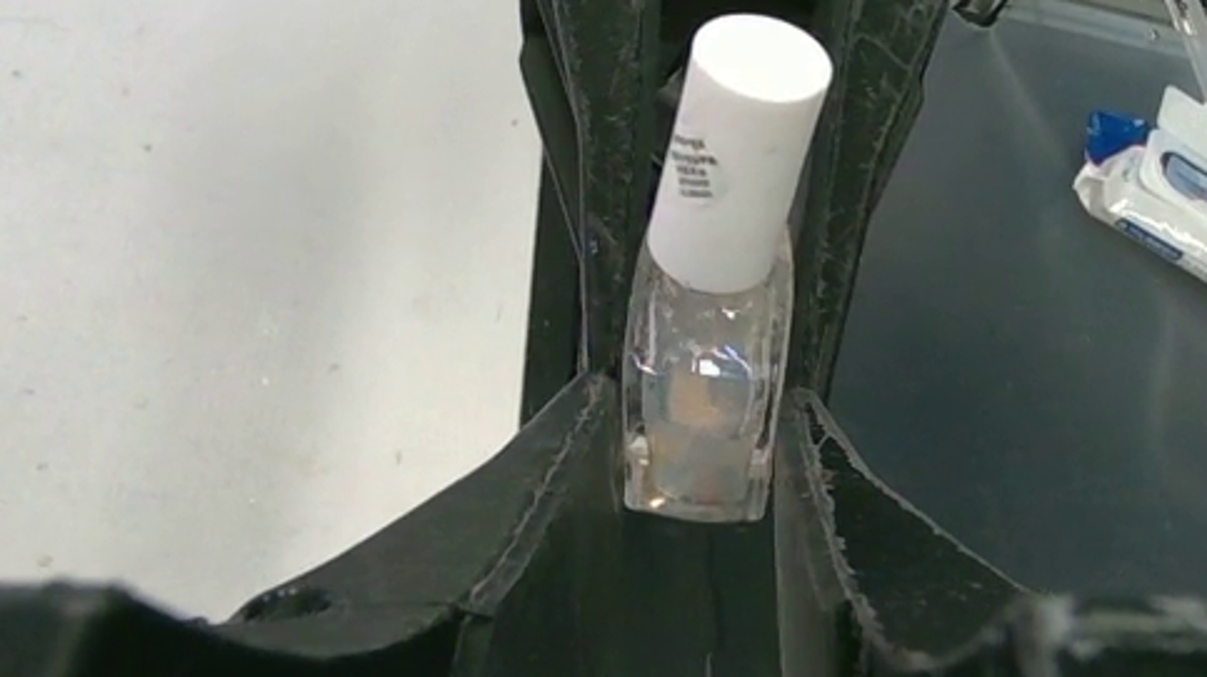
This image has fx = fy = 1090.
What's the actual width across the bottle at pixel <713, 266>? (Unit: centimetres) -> About 1.9 centimetres.
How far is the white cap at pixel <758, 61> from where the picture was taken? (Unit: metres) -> It's about 0.117 metres away.
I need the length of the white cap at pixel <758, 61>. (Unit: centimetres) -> Somewhere around 3.3 centimetres.
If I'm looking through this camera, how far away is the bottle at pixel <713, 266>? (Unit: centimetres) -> Looks like 12.8 centimetres.
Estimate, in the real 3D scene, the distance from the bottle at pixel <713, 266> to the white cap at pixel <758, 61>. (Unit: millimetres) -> Around 25 millimetres.
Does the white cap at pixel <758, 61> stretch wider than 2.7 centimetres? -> no
